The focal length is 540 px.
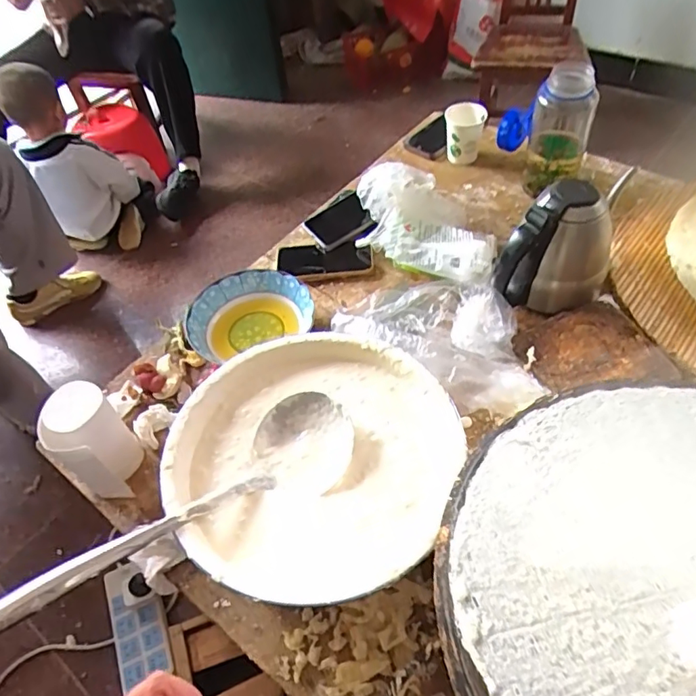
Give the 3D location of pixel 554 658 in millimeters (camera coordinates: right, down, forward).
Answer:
(138, 208, 363)

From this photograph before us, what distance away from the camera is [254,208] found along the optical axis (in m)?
1.692

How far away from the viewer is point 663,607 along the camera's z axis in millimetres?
370

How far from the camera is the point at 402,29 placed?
94.42 inches

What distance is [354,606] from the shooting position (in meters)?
0.519

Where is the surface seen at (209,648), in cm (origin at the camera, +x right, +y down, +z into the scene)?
(-22.2, 48.2, 87.1)

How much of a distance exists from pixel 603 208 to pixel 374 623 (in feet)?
1.794

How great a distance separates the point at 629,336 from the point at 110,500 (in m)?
0.665

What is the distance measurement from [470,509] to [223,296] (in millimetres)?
476

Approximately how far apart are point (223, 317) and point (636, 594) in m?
0.569

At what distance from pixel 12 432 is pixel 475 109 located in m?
1.226

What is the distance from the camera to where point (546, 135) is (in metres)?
0.848

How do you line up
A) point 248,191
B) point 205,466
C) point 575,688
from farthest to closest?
point 248,191
point 205,466
point 575,688

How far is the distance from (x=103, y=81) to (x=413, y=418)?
5.723ft

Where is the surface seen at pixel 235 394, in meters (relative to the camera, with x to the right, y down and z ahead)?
(-0.129, 0.053, 0.620)

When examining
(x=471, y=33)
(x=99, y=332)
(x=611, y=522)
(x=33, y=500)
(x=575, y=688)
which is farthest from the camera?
(x=471, y=33)

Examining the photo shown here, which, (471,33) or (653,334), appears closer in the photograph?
(653,334)

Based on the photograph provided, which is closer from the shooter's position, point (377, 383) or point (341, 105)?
point (377, 383)

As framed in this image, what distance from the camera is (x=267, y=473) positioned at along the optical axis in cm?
55.8

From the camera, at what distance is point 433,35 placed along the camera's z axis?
7.490 ft

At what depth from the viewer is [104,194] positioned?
148.6 cm

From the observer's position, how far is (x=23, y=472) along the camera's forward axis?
117.6cm

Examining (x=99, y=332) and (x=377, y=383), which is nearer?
(x=377, y=383)
